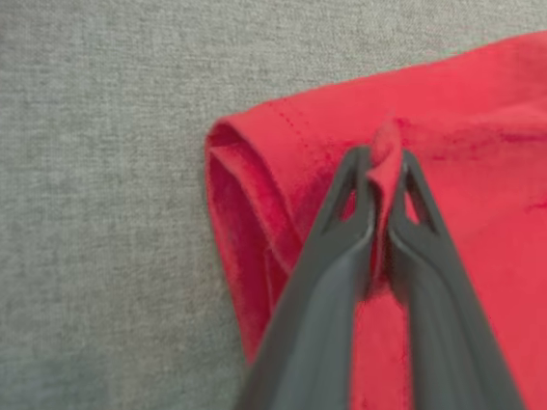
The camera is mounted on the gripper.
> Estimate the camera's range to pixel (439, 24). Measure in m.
It's 0.160 m away.
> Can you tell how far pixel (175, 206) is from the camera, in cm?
Roughly 12.1 cm from the viewpoint.
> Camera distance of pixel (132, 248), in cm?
Its depth is about 11.7 cm.
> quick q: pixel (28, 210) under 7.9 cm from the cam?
No
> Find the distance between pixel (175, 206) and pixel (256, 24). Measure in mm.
Close to 58 mm.
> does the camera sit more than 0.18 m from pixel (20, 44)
No
